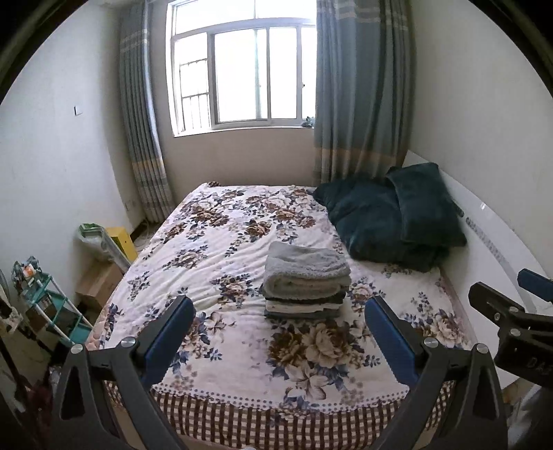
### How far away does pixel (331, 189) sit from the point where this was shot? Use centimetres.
150.4

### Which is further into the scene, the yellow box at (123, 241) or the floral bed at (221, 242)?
yellow box

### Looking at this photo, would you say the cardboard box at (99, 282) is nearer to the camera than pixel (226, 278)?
no

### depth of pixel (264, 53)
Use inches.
55.9

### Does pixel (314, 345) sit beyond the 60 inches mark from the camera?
no

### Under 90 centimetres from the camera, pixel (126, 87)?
no

